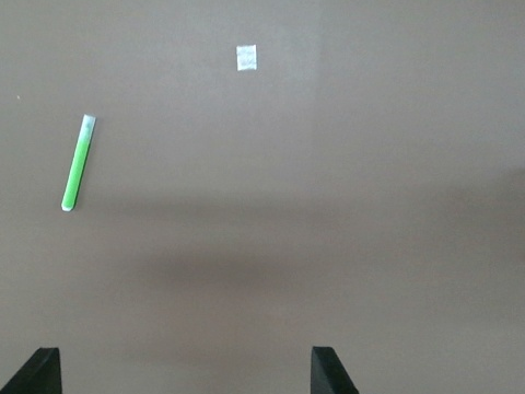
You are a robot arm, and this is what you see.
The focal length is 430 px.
> Is the green pen at (90, 120) still farther away than 50 centimetres along the line the tool tip is pointing?
No.
> To grab the green pen at (90, 120), do I steer left or right?
Left.
> How far vertically does the green pen at (90, 120) sit from the gripper's forward line, in the gripper's own frame (cm)? No need to be exact. Write numbers in words.
Thirteen centimetres up.
